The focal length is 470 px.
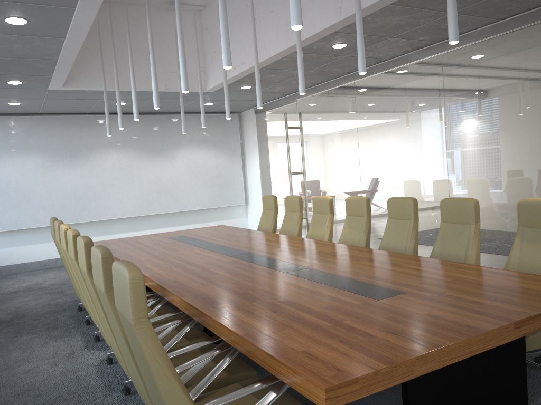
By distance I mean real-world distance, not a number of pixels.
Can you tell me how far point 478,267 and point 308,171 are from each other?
6.52 m

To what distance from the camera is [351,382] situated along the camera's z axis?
6.61ft

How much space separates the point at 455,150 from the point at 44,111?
8.45 meters

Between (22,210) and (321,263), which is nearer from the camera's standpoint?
(321,263)

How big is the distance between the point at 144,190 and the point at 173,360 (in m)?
8.50

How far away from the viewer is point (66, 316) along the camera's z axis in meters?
6.59

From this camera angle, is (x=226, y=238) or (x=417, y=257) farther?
(x=226, y=238)

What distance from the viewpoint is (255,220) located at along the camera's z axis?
501 inches

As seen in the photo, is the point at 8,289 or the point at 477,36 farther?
the point at 8,289

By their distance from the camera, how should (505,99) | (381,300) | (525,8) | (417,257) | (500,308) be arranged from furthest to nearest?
(505,99) > (525,8) > (417,257) > (381,300) > (500,308)

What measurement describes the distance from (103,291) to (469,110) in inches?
219

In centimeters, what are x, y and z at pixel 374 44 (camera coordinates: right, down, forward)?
(147, -225, 663)

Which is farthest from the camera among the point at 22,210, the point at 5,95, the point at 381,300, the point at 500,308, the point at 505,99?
the point at 22,210

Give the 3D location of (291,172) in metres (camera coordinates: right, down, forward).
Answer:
(0.48, -0.70, 10.83)

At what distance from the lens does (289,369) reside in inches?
86.5

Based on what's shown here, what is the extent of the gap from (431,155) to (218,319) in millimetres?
5252

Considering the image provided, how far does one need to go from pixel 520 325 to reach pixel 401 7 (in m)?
3.82

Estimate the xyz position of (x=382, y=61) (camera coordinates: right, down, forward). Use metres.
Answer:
(1.88, -2.36, 7.85)

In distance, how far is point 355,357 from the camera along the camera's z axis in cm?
223

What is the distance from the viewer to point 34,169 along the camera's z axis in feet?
34.0

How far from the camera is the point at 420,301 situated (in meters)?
3.05

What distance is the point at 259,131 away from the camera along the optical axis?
39.3 ft

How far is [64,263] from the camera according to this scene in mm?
6454
